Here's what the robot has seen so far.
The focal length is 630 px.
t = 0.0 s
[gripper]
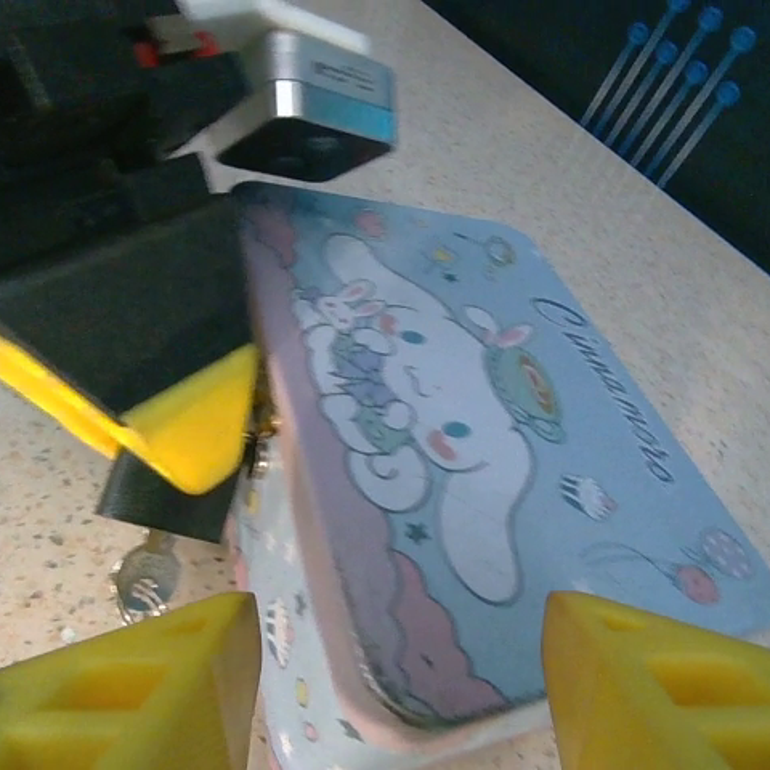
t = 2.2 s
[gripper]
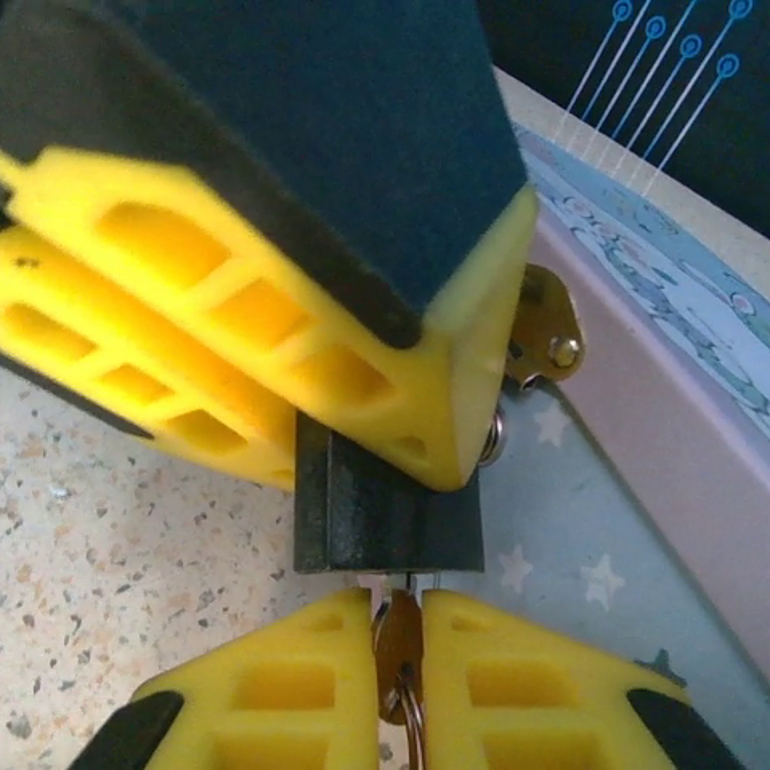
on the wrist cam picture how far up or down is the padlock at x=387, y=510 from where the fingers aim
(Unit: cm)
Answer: up: 2.2
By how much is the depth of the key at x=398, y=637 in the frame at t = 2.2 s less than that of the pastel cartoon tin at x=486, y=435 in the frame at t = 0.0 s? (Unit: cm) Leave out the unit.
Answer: 8.0
